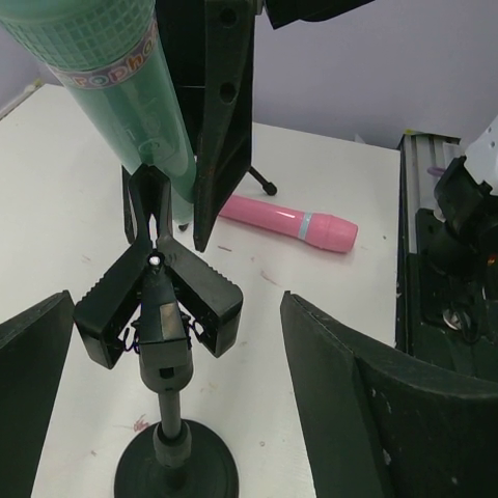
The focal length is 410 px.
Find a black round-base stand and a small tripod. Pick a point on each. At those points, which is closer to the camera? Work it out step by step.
Black round-base stand: pixel (208, 476), depth ≈ 35.5 cm
Small tripod: pixel (175, 459), depth ≈ 26.0 cm
Compare the depths: 26.0 < 35.5
Closer to the camera: small tripod
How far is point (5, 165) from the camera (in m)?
0.664
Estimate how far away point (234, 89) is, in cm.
19.8
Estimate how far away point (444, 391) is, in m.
0.062
